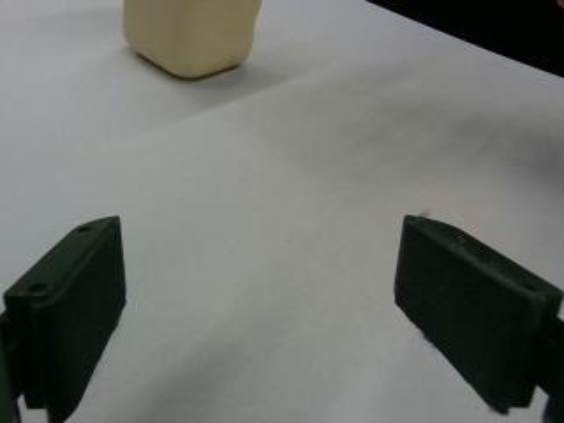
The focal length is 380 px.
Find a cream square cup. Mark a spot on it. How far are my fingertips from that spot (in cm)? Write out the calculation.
Where the fingertips would meet: pixel (263, 237), depth: about 11.4 cm
Cream square cup: pixel (191, 34), depth: about 25.5 cm
Forward = object depth - fingertip depth = 25.5 - 11.4 = 14.1 cm
Right of the fingertips: about -3.6 cm
Down from the fingertips: about -12.6 cm
Distance = sqrt(forward^2 + right^2 + down^2) = sqrt(14.1^2 + (-3.6)^2 + (-12.6)^2) = 19.2 cm
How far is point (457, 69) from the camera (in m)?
0.41
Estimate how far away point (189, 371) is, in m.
0.14
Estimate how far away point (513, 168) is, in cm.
27.9
